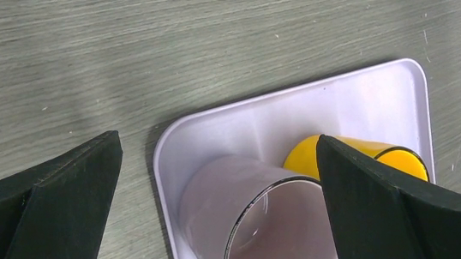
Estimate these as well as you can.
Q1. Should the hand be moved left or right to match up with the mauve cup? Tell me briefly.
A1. The mauve cup? right.

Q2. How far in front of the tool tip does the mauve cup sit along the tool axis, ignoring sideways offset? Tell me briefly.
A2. 18 mm forward.

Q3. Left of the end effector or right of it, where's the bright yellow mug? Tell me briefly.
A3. Going by the photo, right.

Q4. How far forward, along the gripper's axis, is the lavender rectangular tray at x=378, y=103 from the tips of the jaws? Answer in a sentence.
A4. It's 139 mm.

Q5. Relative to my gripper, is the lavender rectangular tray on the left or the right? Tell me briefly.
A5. The lavender rectangular tray? right.

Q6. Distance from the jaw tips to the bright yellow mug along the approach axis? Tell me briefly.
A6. 42 mm ahead.

